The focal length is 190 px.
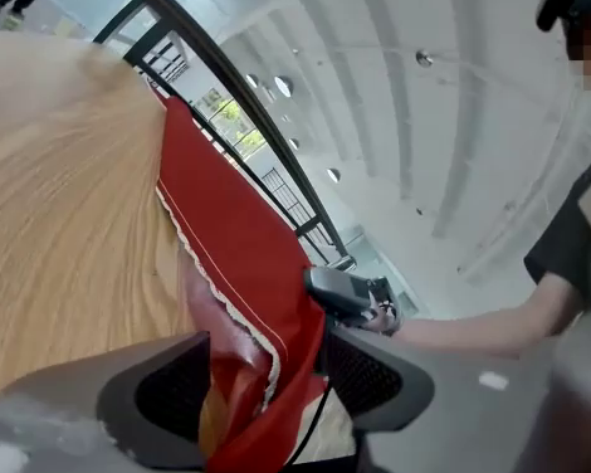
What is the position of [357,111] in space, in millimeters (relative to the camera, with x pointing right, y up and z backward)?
(1726, 3273, -4509)

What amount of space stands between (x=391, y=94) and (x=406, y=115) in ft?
1.891

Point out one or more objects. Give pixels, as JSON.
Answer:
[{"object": "table", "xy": [6, 198]}]

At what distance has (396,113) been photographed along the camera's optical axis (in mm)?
3342

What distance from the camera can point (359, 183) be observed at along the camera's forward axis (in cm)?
658.1

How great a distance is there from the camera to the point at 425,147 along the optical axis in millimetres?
3517

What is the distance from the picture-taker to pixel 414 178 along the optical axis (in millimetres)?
4583

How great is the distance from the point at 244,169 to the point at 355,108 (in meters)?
4.985

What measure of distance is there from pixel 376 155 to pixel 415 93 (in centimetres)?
256.8

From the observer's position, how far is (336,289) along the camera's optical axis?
0.518ft

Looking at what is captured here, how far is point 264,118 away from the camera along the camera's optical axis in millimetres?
770

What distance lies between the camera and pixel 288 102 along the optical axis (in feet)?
20.221

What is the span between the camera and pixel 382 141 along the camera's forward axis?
461.7 centimetres

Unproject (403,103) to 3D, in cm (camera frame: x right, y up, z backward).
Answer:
(218.9, 256.7, -315.3)
